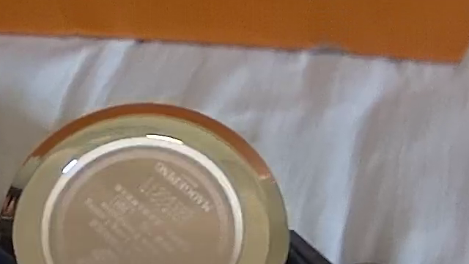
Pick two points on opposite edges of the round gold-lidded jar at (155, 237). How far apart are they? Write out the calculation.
Physical span ≈ 6.0 cm
Edge pixels: (2, 247), (287, 230)
Apparent span = sqrt((287 - 2)^2 + (247 - 230)^2) = 286 px
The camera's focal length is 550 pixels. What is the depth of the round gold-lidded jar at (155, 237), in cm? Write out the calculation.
Distance from the camera = focal length * physical span / apparent span = 550 * 6.0 / 286 = 11.5 cm
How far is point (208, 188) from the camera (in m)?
0.114
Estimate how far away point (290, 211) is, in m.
0.159
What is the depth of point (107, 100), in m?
0.186
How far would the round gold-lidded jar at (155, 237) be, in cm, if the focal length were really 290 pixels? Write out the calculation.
Distance from the camera = focal length * physical span / apparent span = 290 * 6.0 / 286 = 6.1 cm
